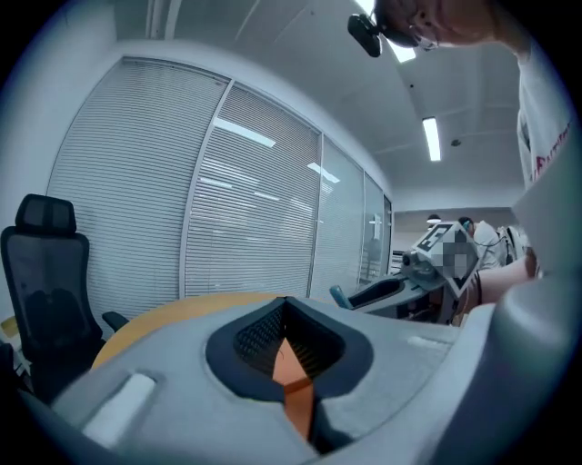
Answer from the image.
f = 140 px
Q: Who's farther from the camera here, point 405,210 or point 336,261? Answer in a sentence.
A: Point 405,210, it's more distant.
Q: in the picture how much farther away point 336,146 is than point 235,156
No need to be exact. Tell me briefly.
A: by 0.7 m
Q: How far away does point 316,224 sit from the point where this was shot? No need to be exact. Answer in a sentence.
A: The depth is 1.3 m.
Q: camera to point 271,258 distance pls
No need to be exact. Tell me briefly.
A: 1.0 m.
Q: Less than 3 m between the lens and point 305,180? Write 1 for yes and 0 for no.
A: 1
